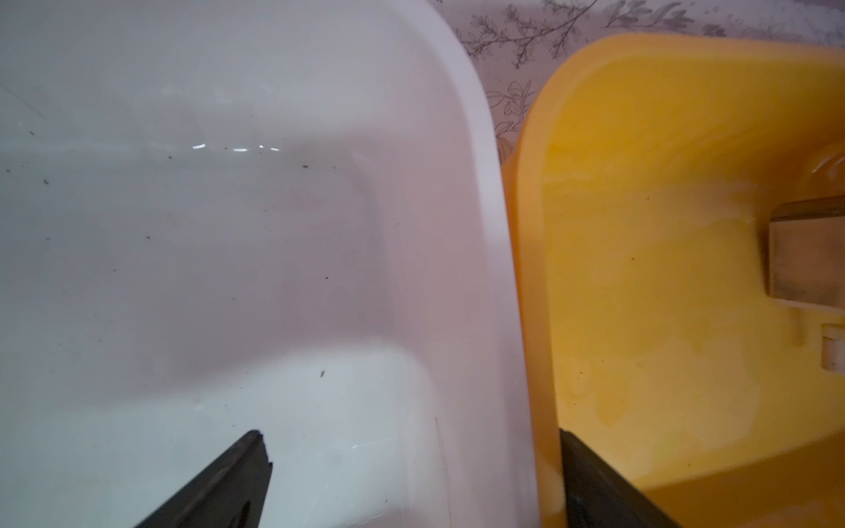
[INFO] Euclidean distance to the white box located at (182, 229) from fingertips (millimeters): 122
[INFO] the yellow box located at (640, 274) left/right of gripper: right
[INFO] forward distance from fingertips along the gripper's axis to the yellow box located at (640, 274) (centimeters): 9
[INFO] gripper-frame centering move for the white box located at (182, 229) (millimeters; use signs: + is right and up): (-98, 46)
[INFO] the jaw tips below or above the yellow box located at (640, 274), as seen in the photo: below
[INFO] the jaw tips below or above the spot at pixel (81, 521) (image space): above
